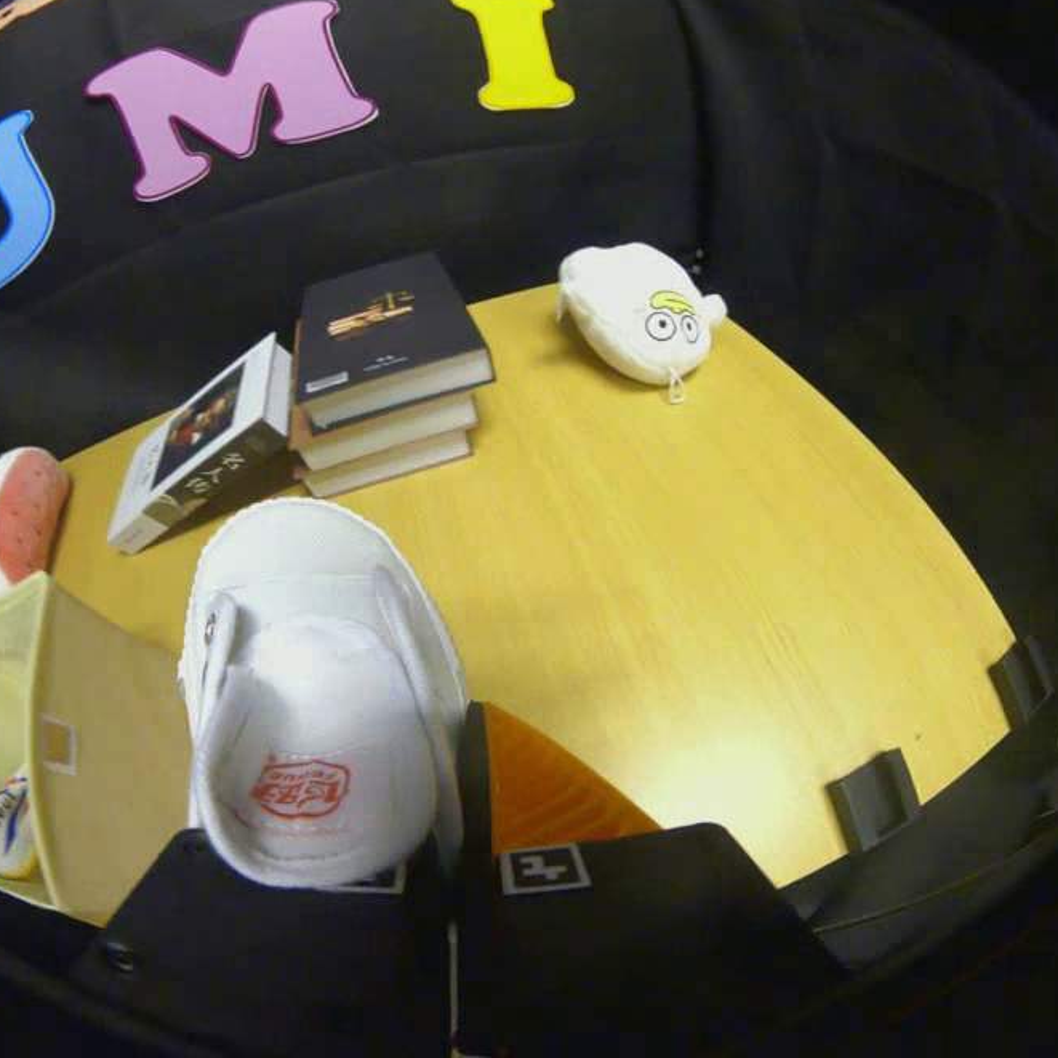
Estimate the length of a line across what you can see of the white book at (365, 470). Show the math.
Actual size ≈ 16.3 cm
Edge pixels: (308, 487), (468, 441)
Size in the image = √((468 - 308)² + (487 - 441)²) = 166 px
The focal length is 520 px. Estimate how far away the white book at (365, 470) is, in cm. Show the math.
Depth = focal length · actual size / size in the image = 520 · 16.3 / 166 = 51.1 cm
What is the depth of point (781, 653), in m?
0.309
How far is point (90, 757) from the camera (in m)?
0.224
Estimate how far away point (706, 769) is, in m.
0.273
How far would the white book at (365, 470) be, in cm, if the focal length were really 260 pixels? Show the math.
Depth = focal length · actual size / size in the image = 260 · 16.3 / 166 = 25.5 cm
